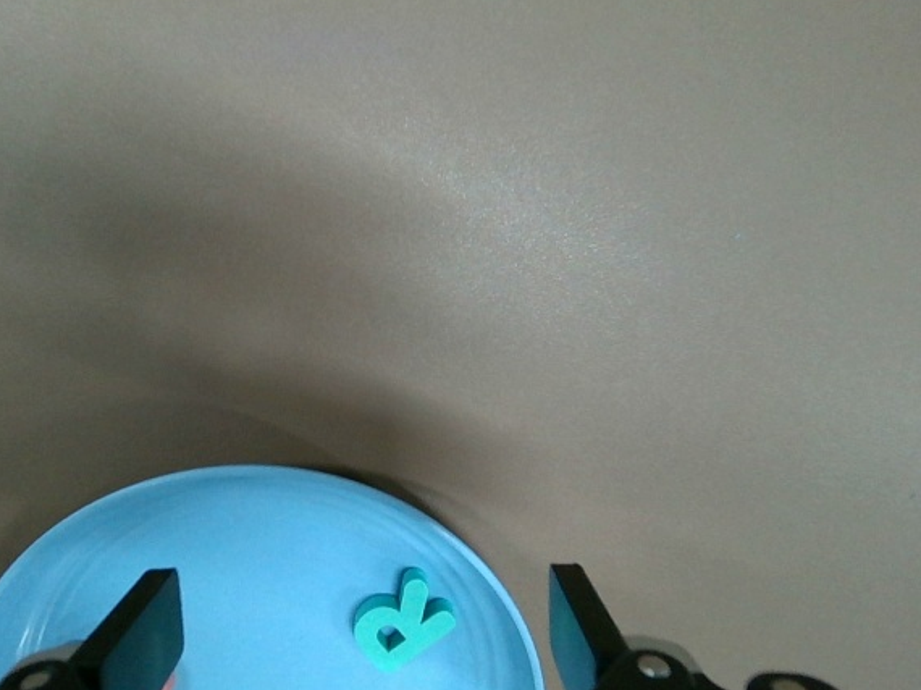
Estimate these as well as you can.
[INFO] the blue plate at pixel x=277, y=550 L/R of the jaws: Left
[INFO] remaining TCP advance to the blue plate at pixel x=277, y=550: 5.4 centimetres
